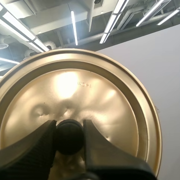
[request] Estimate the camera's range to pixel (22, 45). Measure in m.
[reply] 4.122 meters or so.
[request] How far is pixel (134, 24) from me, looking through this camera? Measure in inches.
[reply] Approximately 207.9 inches.
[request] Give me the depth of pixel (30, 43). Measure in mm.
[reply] Around 3188 millimeters.
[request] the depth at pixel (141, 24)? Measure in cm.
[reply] It's roughly 501.8 centimeters from the lens.
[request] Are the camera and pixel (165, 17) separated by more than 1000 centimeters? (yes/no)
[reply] no
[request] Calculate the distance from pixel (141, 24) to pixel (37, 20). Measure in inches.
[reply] Somewhere around 134.3 inches.
